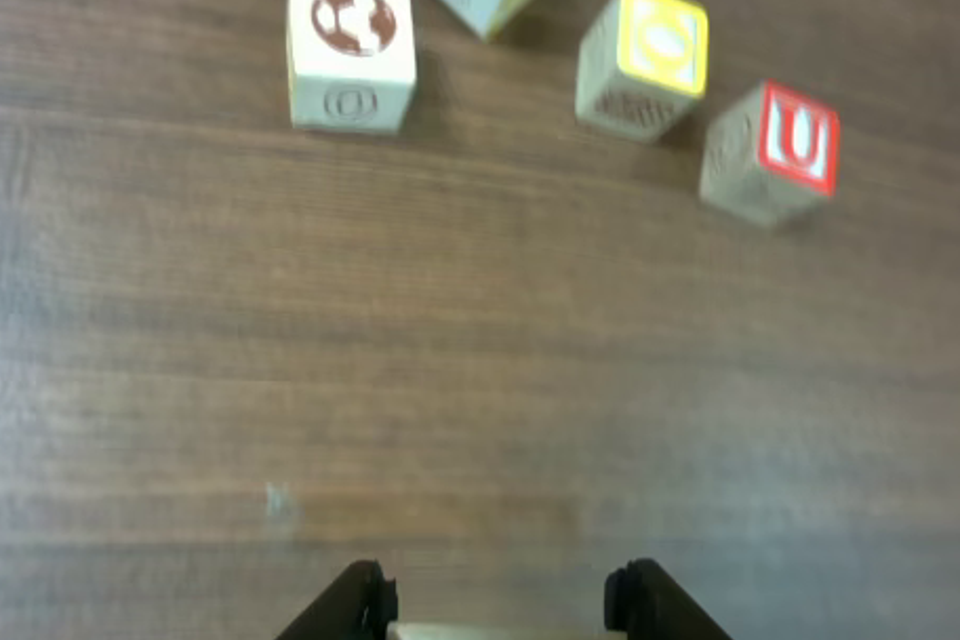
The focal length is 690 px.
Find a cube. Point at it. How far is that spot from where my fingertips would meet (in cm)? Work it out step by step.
Where the fingertips would meet: at (500, 599), depth ≈ 9.5 cm
Cube: at (645, 43), depth ≈ 19.9 cm
Ahead = object depth − fingertip depth = 19.9 − 9.5 = 10.4 cm
Right of the fingertips ≈ 4.1 cm
Down from the fingertips ≈ -12.6 cm
Distance = √(ahead² + right² + down²) = √(10.4² + 4.1² + (-12.6)²) = 16.8 cm
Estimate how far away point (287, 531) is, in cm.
17.5
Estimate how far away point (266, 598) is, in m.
0.171
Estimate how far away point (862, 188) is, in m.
0.261
